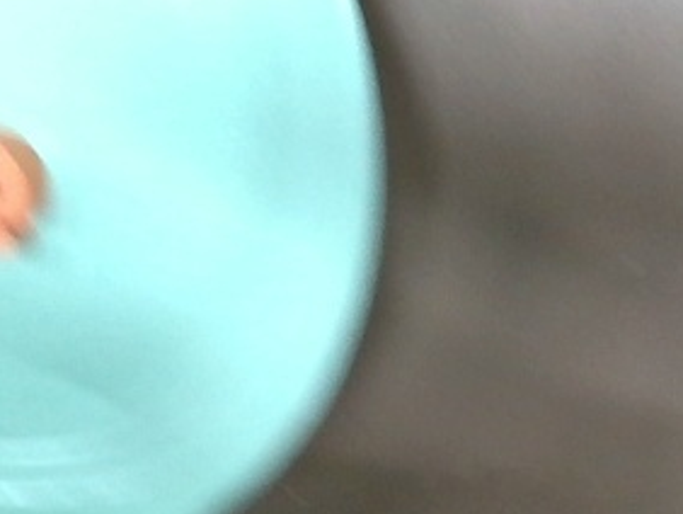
Has pixel (216, 241) got more than 10 cm of space between it and the camera? (Y/N) Answer: Y
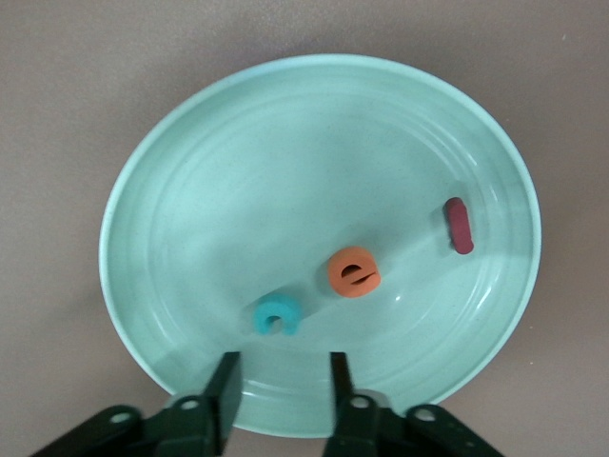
Has the green plate near (190, 143) got more than 8 cm of space between it and the camera? (Y/N) Answer: Y
